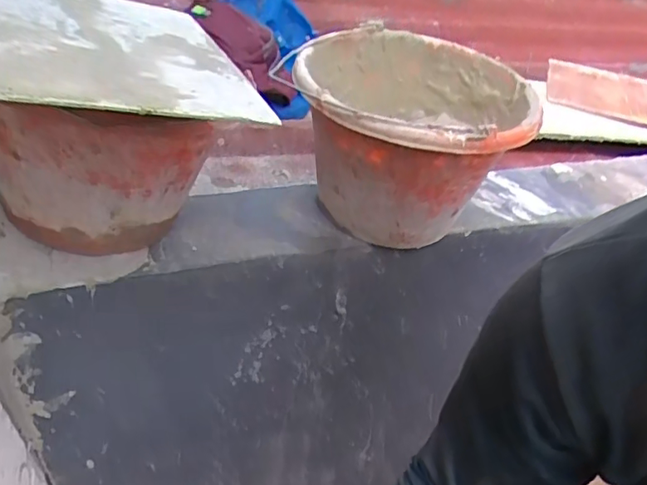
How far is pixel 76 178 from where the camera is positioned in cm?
42.9

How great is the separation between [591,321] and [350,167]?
303mm

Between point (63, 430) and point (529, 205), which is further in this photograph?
point (529, 205)

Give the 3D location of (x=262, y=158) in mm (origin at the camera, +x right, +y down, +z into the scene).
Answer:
(-88, -120, 792)

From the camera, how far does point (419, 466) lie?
46.6cm

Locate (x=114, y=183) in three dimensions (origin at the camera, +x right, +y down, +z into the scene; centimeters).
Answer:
(-16.5, -4.7, 43.6)

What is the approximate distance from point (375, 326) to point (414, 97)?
279 mm

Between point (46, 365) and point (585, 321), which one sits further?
point (46, 365)

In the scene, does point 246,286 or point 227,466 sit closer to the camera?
point 246,286

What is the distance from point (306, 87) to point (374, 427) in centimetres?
58.0

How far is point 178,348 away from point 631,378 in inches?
17.69

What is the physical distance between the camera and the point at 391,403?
834 millimetres

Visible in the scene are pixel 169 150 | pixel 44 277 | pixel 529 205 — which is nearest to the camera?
pixel 169 150

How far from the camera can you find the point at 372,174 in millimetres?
508

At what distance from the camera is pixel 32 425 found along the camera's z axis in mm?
573

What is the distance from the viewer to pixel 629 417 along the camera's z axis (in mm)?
256

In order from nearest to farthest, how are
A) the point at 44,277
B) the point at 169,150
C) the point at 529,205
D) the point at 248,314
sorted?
the point at 169,150
the point at 44,277
the point at 248,314
the point at 529,205

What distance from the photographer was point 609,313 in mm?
250

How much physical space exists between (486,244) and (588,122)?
0.414 metres

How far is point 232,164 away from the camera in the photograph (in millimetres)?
780

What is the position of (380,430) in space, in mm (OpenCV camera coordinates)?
(91, 298, 878)

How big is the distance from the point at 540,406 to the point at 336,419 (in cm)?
54.7

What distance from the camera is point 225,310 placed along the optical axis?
0.576 m
